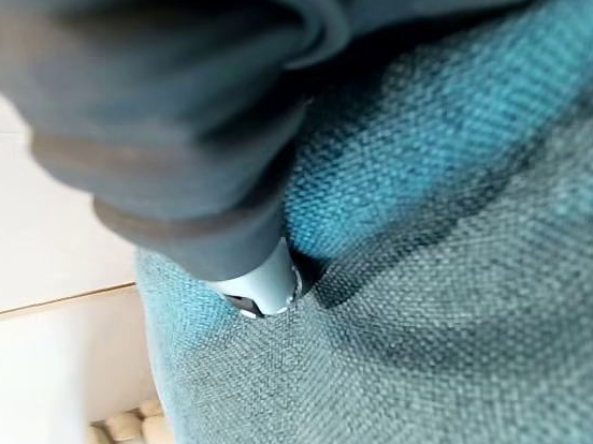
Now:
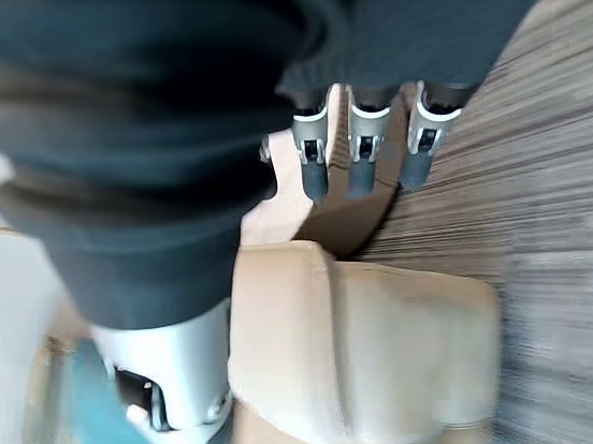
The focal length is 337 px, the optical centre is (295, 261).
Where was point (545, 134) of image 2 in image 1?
out of view
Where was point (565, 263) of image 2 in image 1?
out of view
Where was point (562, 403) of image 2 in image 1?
out of view
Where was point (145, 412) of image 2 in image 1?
on the gripper
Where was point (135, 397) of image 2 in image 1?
on the gripper
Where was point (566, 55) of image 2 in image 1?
out of view
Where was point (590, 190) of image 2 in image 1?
out of view
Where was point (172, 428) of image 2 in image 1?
on the gripper
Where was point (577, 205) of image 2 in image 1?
out of view
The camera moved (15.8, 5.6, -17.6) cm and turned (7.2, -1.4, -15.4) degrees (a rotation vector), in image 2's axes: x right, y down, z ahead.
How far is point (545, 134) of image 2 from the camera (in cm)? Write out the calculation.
In image 1: out of view, so can't triangulate
Depth ≈ 58.8 cm
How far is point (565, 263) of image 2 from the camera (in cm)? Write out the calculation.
In image 1: out of view, so can't triangulate
Depth ≈ 54.9 cm
